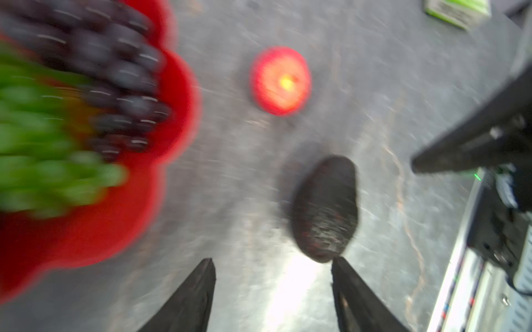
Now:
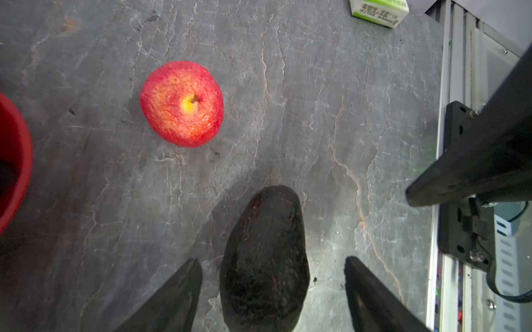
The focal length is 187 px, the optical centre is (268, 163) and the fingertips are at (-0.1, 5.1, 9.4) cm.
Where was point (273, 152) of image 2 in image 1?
[333, 130]
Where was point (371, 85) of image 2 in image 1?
[431, 84]
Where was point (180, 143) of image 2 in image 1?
[274, 111]
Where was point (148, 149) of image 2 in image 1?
[241, 111]
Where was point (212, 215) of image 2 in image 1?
[282, 170]
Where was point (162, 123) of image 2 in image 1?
[266, 93]
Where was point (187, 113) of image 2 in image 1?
[284, 88]
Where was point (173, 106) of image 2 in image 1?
[276, 81]
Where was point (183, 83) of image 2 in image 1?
[286, 65]
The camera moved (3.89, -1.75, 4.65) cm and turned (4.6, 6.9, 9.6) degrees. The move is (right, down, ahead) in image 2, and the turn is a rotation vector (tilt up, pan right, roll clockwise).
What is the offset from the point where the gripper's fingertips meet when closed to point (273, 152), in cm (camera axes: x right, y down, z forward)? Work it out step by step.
Match in image 1: (333, 130)
Lens distortion: small
With the camera's turn undone = (333, 130) rotated by (-4.6, -6.9, -9.6) degrees = (303, 138)
Parallax in x = 303 - 273 = 30 px
Pixels from centre = 303 - 268 = 35 px
Depth = (focal length * move right - pixels from centre * move ahead) / parallax = (187 * 3.89 - 35 * 4.65) / 30 = (727.43 - 162.75) / 30 = 564.68 / 30 = 18.8 cm
Right of the camera = (x - centre x) * depth / focal length = (273 - 268) * 18.8 / 187 = 0.5 cm
Down from the camera = (y - centre y) * depth / focal length = (152 - 163) * 18.8 / 187 = -1.1 cm
Offset = (right, down, depth) - fingertips = (0.5, -1.1, 18.8) - (-0.1, 5.1, 9.4) = (0.6, -6.2, 9.4) cm
Between the fingers? no
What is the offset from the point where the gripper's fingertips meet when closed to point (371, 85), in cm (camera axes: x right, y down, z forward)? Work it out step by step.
Match in image 1: (431, 84)
Lens distortion: small
With the camera's turn undone = (431, 84) rotated by (-4.6, -6.9, -9.6) degrees = (379, 86)
Parallax in x = 379 - 371 = 8 px, too small to triangulate
Depth by eye ≈ 23.5 cm
Right of the camera ≈ 13.0 cm
Down from the camera ≈ -9.2 cm
Offset = (right, down, depth) - fingertips = (13.0, -9.2, 23.5) - (-0.1, 5.1, 9.4) = (13.1, -14.3, 14.1) cm
Between the fingers? no
